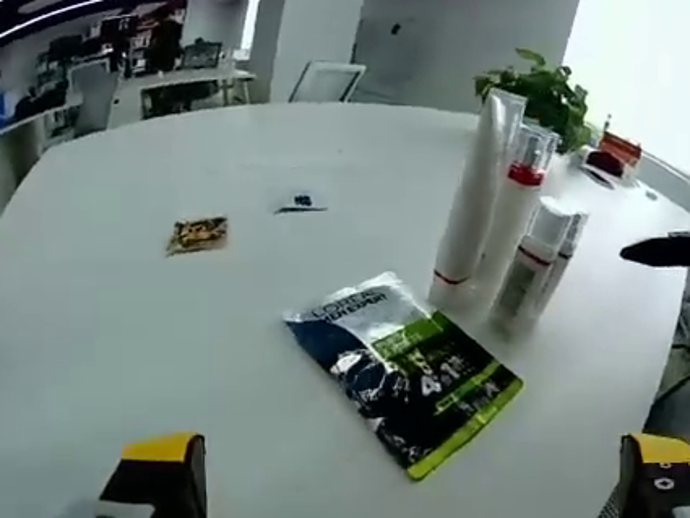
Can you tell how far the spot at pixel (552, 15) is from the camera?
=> approx. 68.4 in
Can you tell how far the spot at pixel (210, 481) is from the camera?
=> approx. 6.1 in
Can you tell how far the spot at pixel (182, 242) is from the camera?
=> approx. 13.5 in
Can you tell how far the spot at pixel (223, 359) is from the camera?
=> approx. 9.0 in
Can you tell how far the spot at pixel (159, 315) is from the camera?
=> approx. 10.0 in
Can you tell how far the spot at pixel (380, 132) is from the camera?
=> approx. 32.8 in
